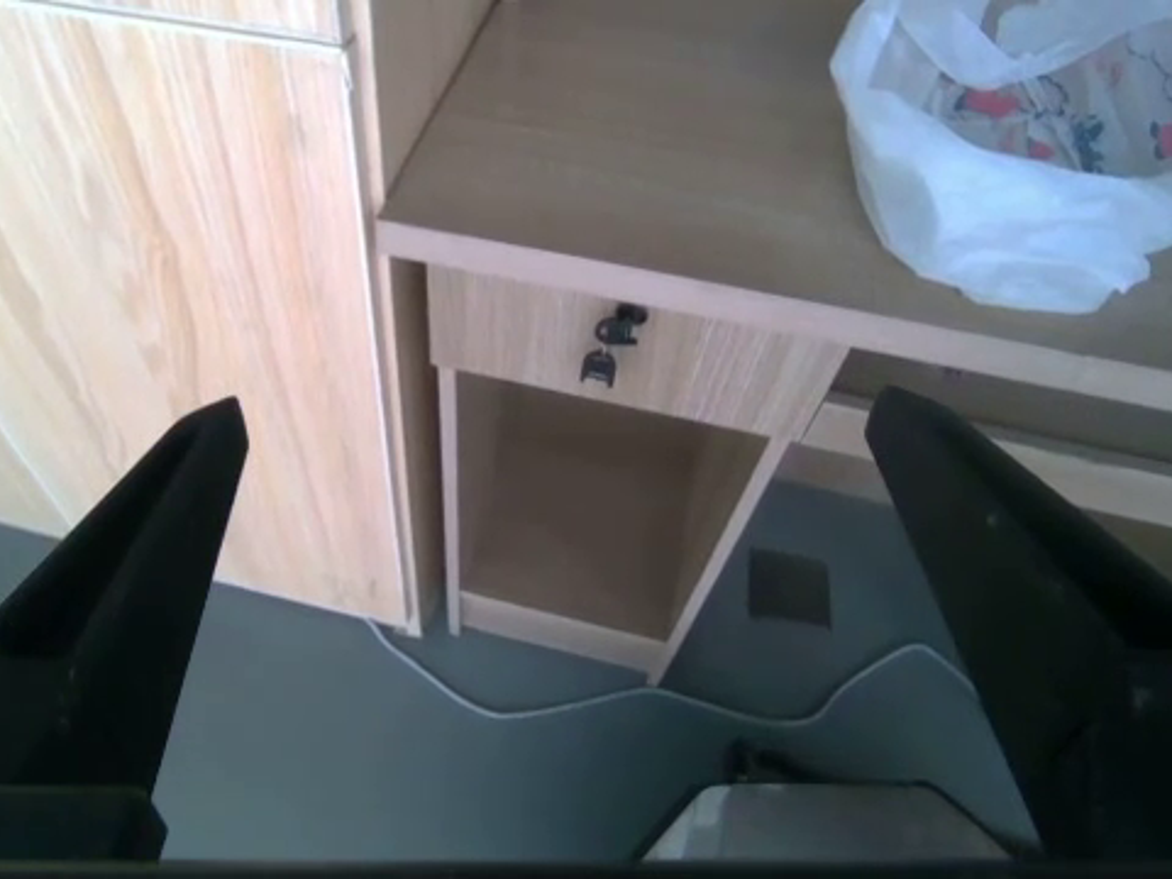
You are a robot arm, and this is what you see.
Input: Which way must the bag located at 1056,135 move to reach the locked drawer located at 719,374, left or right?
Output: left
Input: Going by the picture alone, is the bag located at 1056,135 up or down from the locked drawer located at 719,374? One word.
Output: up
